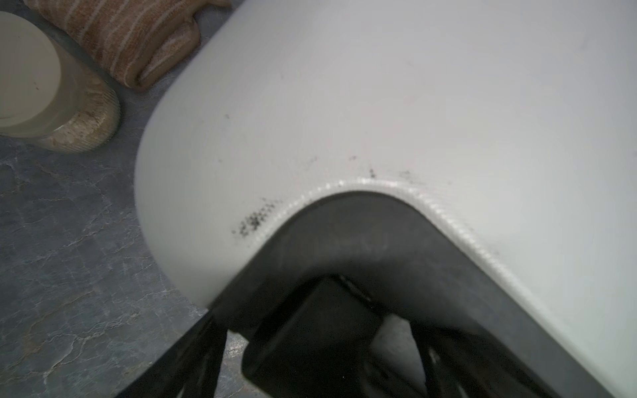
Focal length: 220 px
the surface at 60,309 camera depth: 0.21 m.
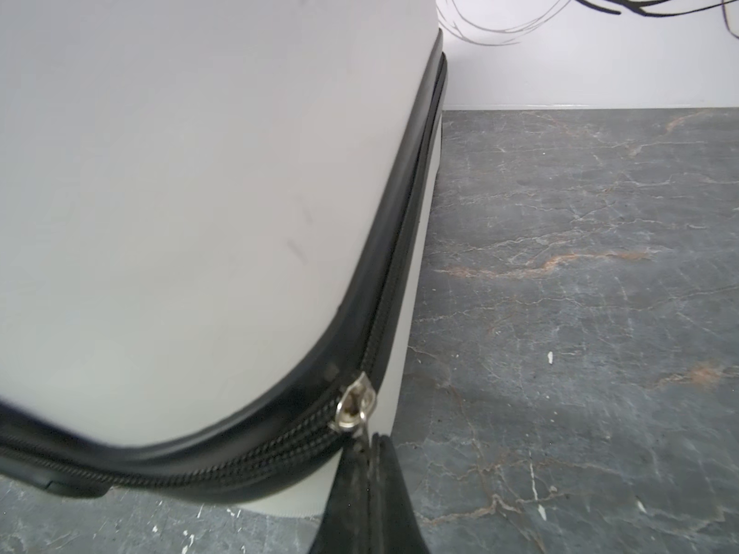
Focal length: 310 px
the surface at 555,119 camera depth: 0.42 m.
